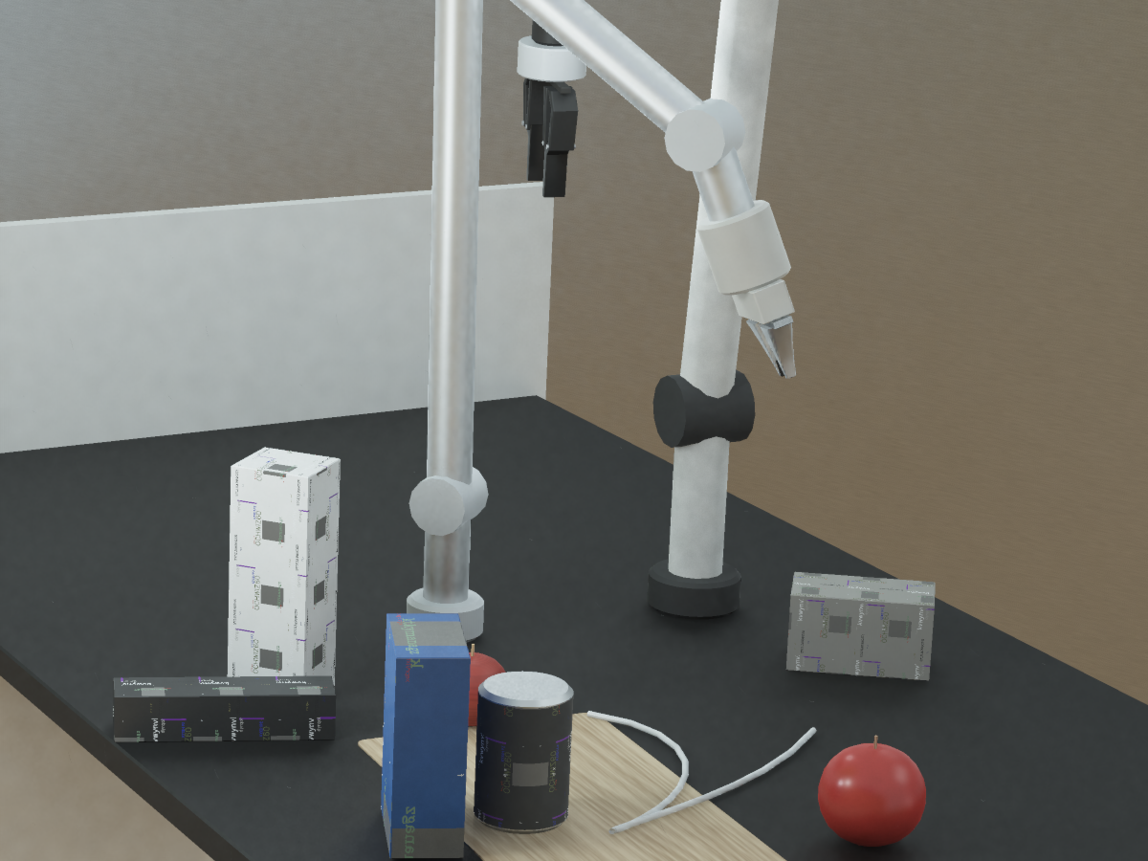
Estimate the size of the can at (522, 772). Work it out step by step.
Real size ≈ 12.5 cm
Edges: (520, 833), (526, 672)
Size in pixels = √((526 - 520)² + (833 - 672)²) = 161 px
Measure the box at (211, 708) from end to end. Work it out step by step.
Real size ≈ 18.1 cm
Edges: (113, 710), (335, 707)
Size in pixels = √((335 - 113)² + (710 - 707)²) = 222 px
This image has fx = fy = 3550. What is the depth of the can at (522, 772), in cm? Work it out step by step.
Distance from the camera = focal length · real size / size in pixels = 3550 · 12.5 / 161 = 275.6 cm
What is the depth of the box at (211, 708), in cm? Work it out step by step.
Distance from the camera = focal length · real size / size in pixels = 3550 · 18.1 / 222 = 289.4 cm
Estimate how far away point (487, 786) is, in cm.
274.6
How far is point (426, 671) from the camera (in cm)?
265.1
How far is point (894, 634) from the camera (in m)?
3.125
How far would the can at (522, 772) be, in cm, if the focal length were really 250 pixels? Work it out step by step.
Distance from the camera = focal length · real size / size in pixels = 250 · 12.5 / 161 = 19.4 cm
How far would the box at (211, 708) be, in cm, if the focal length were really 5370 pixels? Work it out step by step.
Distance from the camera = focal length · real size / size in pixels = 5370 · 18.1 / 222 = 437.8 cm
